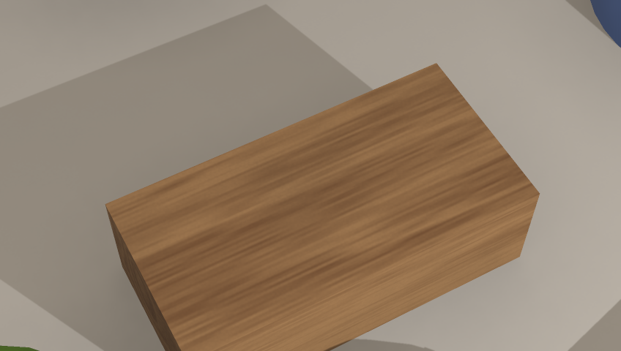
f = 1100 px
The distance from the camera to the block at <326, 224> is 286mm.
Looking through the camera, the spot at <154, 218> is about 287mm away.
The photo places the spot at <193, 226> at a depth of 286mm.
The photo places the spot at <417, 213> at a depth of 289mm.
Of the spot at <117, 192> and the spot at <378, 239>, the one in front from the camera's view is the spot at <378, 239>.
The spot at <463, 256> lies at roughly 299mm from the camera.
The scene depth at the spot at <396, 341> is 304mm.
